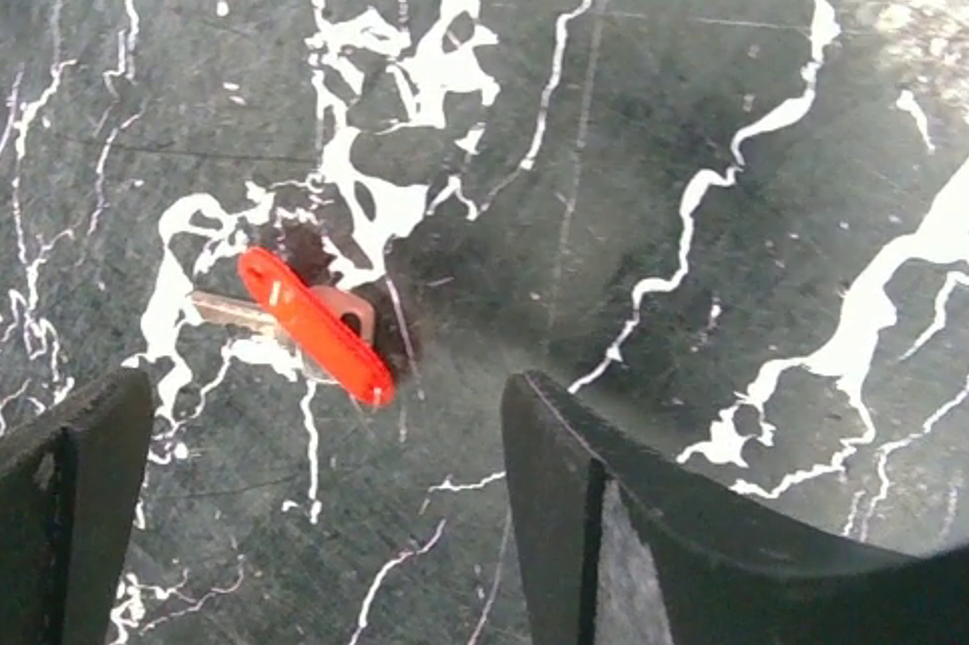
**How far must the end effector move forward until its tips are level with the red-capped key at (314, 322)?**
Around 3.9 centimetres.

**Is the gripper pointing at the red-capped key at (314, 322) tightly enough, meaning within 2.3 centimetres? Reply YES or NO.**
NO.

